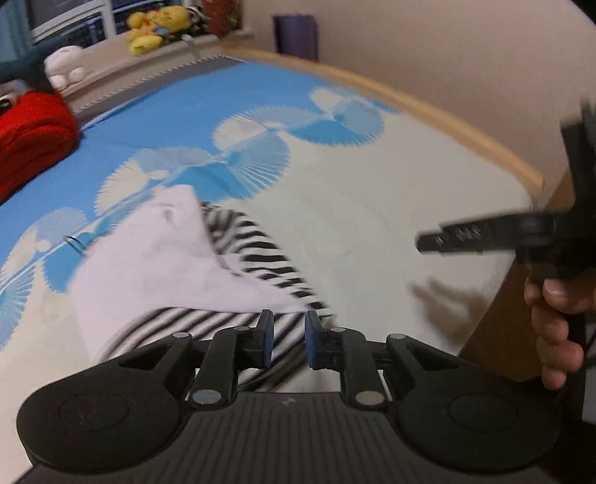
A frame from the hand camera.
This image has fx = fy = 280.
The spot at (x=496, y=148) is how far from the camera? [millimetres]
499 mm
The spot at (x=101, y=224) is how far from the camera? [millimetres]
407 mm
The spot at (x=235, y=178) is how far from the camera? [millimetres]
457 mm
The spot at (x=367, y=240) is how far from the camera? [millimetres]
357 mm
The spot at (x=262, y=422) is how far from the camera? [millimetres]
52 mm
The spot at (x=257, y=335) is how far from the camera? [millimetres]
104 mm
